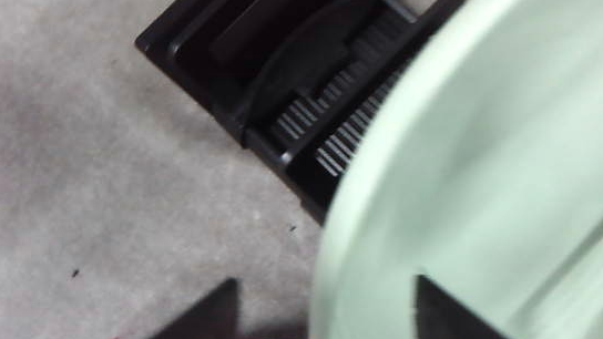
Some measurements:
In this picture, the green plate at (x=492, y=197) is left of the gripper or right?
Right
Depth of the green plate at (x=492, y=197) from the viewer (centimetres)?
17.1 centimetres
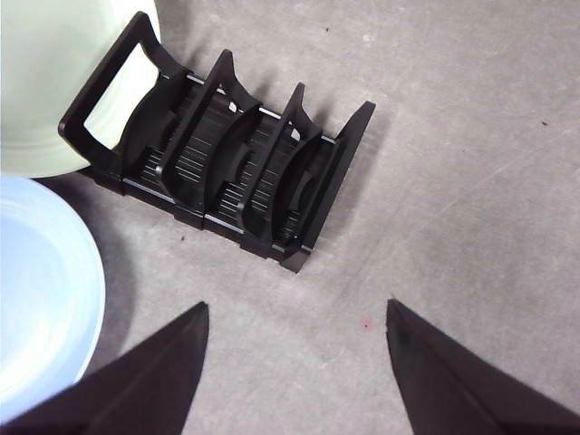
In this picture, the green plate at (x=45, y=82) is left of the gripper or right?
Left
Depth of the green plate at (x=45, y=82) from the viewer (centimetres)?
30.2 centimetres
